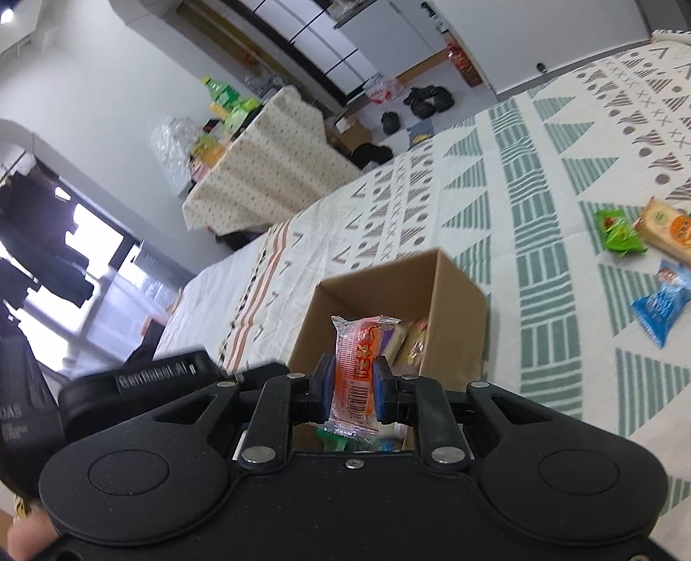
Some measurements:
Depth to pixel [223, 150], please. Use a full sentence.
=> The camera depth at pixel [223, 150] is 83.3 cm.
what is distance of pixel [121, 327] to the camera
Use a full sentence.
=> Looking through the camera, pixel [121, 327] is about 216.9 cm away.
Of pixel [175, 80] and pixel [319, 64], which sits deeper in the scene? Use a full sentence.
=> When pixel [175, 80] and pixel [319, 64] are compared by camera distance, the farther is pixel [319, 64].
